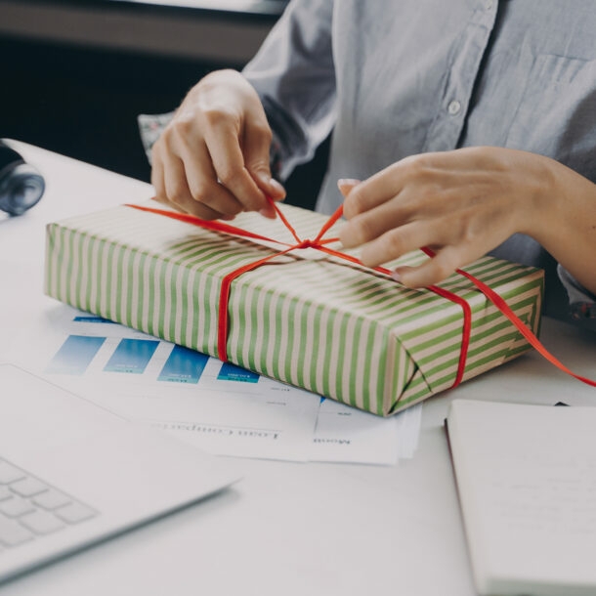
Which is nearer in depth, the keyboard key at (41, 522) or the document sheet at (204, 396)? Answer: the keyboard key
